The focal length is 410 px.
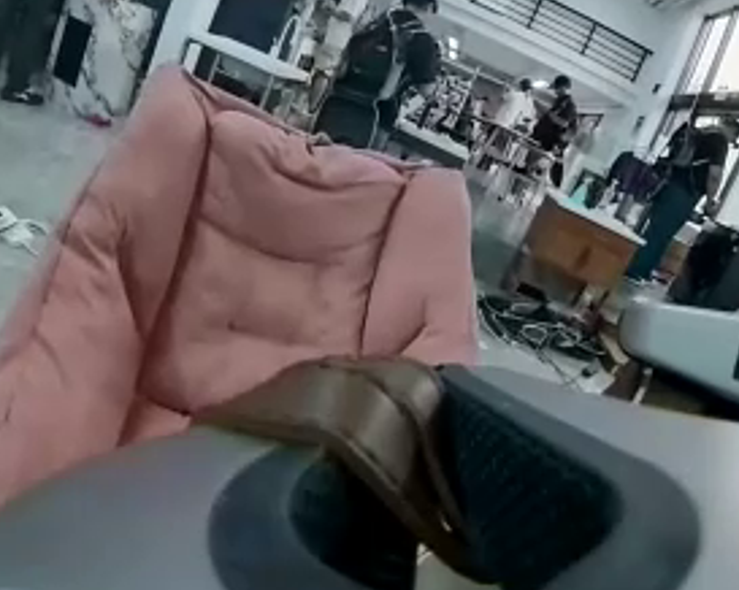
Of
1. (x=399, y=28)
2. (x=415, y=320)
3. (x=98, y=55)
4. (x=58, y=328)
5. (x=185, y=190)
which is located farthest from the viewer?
(x=98, y=55)

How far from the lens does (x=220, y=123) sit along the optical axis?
63.1 centimetres

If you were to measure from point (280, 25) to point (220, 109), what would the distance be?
7.389ft

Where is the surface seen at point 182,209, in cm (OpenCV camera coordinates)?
(-29.5, -12.1, 61.6)

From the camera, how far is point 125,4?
6.499 feet

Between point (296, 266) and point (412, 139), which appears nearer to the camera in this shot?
point (296, 266)

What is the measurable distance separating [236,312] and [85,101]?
99.59 inches

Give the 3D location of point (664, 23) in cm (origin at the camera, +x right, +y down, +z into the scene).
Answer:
(445.3, -386.5, 422.0)

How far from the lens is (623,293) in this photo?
2869mm

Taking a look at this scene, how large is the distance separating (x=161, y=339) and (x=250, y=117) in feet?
1.271

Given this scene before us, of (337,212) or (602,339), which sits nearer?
(337,212)

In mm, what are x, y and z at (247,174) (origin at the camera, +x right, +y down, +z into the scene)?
(-205, -190, 650)

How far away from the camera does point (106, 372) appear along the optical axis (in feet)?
1.564

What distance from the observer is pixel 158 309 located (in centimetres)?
61.7

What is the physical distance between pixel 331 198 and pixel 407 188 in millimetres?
162

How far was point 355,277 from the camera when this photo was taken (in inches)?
29.62

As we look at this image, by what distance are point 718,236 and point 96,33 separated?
4.995 meters

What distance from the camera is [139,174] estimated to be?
1.757 ft

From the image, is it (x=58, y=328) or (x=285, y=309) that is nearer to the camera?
(x=58, y=328)

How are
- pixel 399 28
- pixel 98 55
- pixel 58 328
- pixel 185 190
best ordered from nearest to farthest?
1. pixel 58 328
2. pixel 185 190
3. pixel 399 28
4. pixel 98 55

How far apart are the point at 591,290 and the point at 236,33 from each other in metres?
2.918

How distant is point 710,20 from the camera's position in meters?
4.041

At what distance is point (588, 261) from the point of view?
2206 millimetres
